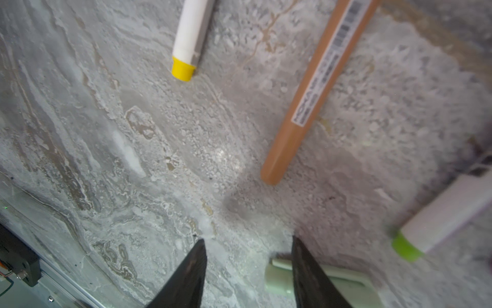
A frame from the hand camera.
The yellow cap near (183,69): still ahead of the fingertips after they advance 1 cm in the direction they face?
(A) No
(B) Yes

B

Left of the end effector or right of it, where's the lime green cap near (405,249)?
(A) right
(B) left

A

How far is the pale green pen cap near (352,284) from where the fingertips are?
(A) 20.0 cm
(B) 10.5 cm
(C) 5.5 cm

C

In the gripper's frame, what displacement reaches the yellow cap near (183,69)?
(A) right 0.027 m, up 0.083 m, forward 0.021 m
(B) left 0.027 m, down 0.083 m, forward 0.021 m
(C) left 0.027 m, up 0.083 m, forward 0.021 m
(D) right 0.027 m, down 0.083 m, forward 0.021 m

C

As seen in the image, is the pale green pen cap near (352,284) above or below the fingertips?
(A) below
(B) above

A

